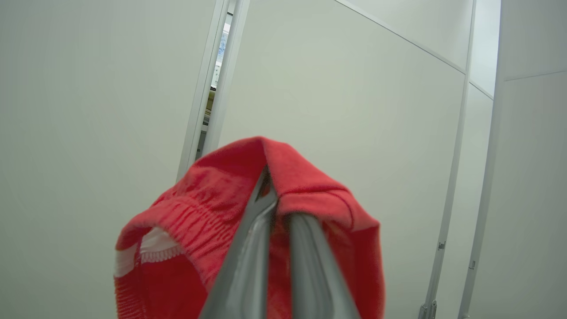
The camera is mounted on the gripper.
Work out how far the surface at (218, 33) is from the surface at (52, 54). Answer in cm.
34.5 centimetres

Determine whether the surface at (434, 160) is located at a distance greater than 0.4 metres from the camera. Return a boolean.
true

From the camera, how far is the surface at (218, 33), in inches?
21.3 inches

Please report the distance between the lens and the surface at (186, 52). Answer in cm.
51.5 centimetres

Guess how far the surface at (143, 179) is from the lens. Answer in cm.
49.2 centimetres

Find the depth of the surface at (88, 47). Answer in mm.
433 millimetres

